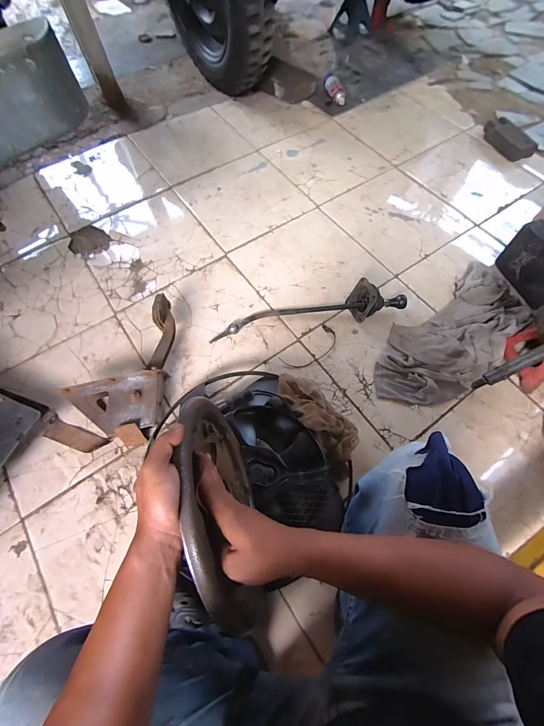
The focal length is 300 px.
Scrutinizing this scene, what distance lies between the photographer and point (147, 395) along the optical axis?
738mm

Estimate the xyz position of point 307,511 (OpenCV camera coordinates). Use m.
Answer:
(0.070, 0.291, 0.592)

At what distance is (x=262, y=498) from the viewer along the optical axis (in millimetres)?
601

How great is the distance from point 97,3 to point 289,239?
1833mm

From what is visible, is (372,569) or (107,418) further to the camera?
(107,418)

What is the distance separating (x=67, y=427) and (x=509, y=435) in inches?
44.22

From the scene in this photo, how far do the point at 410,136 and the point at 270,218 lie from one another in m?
0.704

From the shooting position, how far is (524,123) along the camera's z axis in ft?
4.136

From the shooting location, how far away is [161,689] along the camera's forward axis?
29.9cm

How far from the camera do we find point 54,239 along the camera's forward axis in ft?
3.330

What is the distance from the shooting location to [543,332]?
61.0 cm

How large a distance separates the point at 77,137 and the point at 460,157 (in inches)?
59.15

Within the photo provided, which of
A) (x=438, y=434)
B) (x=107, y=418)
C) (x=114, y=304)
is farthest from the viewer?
(x=114, y=304)

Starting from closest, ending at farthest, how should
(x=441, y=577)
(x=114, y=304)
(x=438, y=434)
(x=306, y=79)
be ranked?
(x=441, y=577) < (x=438, y=434) < (x=114, y=304) < (x=306, y=79)

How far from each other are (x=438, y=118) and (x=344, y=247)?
79.5cm

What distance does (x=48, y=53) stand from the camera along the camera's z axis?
0.417 metres

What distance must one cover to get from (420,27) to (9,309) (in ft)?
7.535

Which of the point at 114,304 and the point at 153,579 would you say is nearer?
the point at 153,579

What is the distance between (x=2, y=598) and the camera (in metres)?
0.595

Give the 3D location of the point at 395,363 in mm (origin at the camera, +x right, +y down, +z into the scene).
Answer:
(337, 1, 823)

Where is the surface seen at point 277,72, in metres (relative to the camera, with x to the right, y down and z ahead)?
(0.021, -1.168, 1.217)

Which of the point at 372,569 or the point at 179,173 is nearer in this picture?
the point at 372,569

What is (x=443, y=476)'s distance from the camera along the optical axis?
0.348 metres
